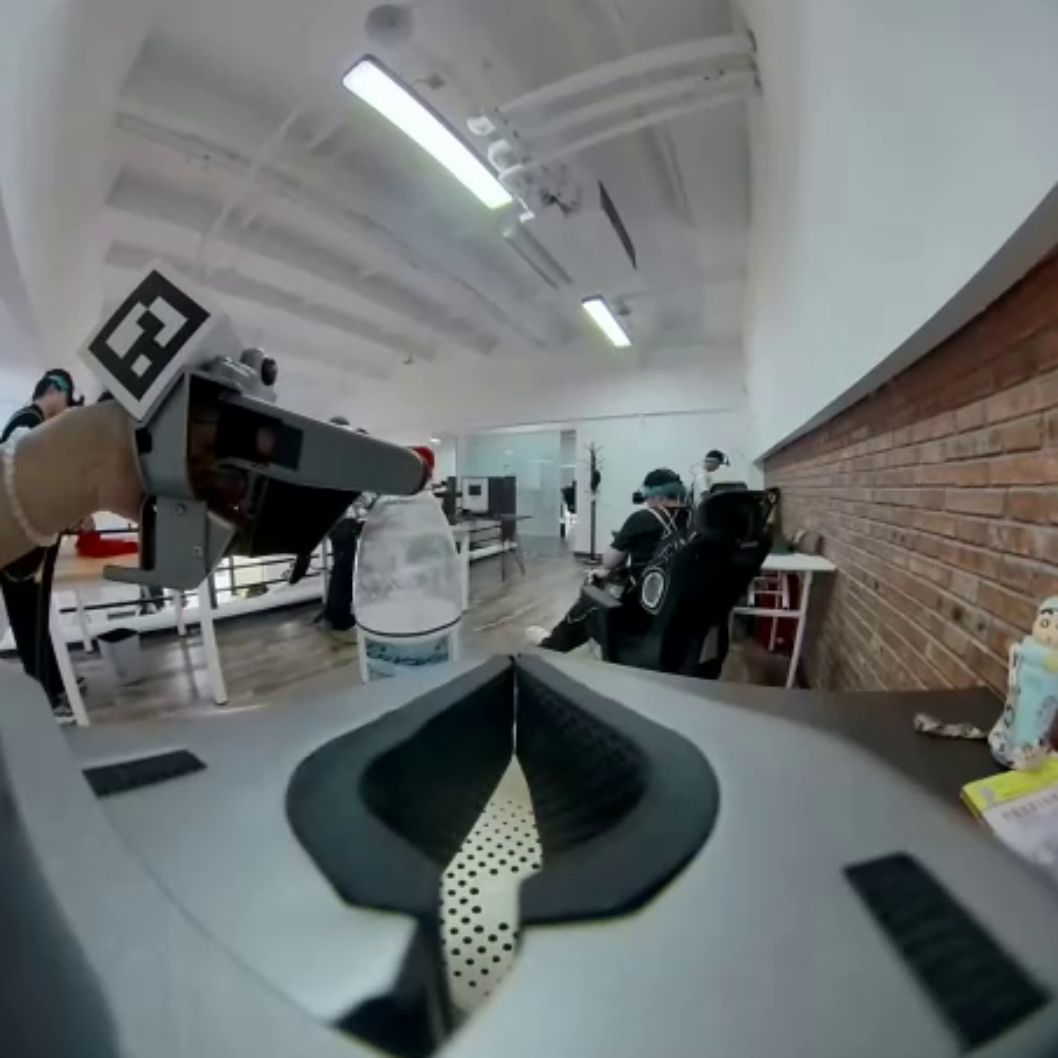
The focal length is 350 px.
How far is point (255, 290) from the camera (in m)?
3.485
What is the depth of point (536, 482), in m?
5.406
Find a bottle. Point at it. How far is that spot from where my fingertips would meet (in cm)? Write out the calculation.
Where the fingertips would meet: pixel (494, 646), depth ≈ 10.7 cm
Bottle: pixel (409, 580), depth ≈ 17.7 cm
Forward = object depth − fingertip depth = 17.7 − 10.7 = 7.0 cm
Right of the fingertips ≈ -4.9 cm
Down from the fingertips ≈ -0.1 cm
Distance = √(forward² + right² + down²) = √(7.0² + (-4.9)² + (-0.1)²) = 8.5 cm
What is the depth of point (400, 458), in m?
0.180
